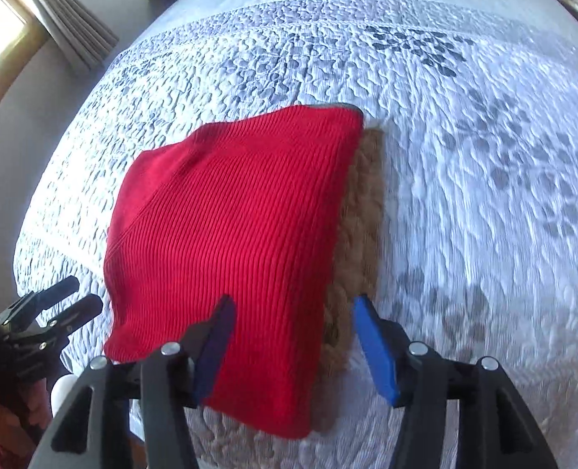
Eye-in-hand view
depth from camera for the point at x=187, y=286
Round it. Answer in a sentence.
From the lens, the point at x=187, y=286 is about 19 centimetres away.
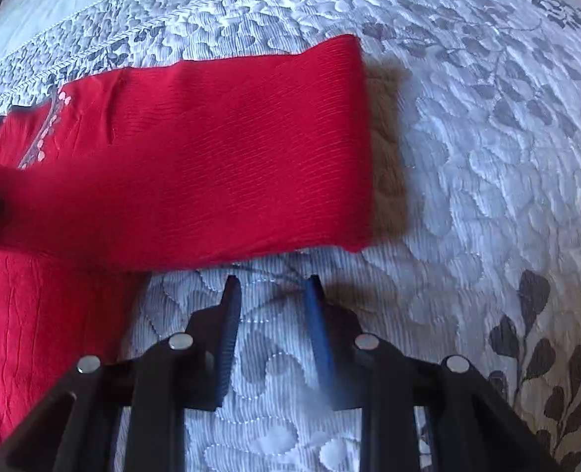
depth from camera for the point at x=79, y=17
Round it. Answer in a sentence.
From the lens, the point at x=79, y=17 is about 31 centimetres away.
